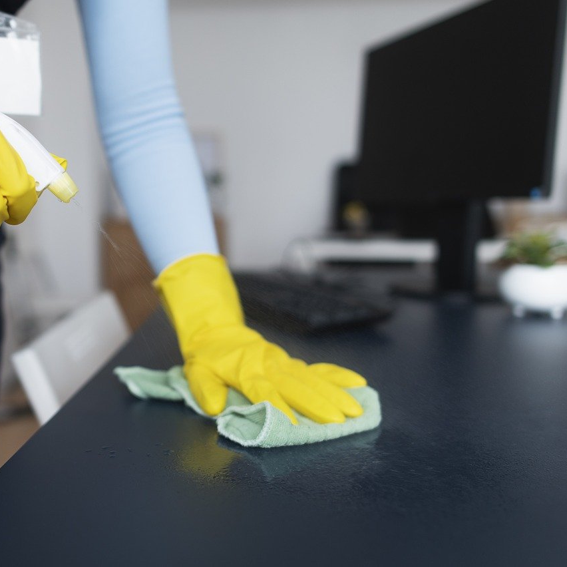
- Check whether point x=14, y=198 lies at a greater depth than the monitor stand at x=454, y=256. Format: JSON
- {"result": false}
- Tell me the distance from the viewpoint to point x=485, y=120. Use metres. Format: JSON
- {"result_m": 1.366}
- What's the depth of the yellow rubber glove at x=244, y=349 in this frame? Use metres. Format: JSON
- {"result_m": 0.803}
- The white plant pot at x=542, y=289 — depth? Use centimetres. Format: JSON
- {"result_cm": 115.4}
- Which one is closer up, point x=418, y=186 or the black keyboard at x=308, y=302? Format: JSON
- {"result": "black keyboard at x=308, y=302"}
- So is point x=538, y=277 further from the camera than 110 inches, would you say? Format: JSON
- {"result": false}
